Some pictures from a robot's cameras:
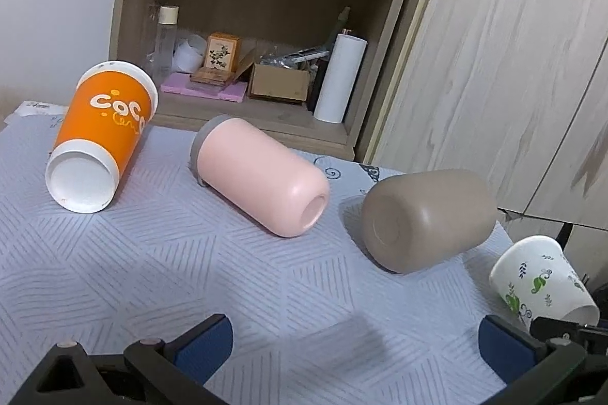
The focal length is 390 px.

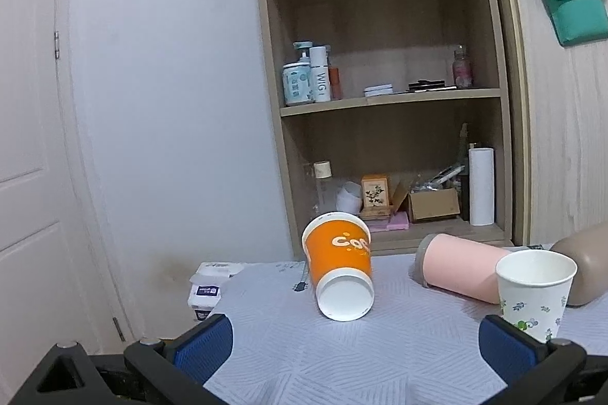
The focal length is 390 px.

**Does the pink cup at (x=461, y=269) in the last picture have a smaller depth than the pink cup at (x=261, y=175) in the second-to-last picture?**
No.

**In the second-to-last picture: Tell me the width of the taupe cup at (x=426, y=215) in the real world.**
Around 2.8 inches.

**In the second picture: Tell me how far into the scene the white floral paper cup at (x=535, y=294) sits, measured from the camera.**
Around 10.7 inches.

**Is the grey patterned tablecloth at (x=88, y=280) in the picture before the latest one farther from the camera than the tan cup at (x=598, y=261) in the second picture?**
No.

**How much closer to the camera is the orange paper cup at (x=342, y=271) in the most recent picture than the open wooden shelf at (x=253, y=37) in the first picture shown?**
16.1 inches.

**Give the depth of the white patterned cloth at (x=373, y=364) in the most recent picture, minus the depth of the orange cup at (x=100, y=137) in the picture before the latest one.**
3.8 inches.

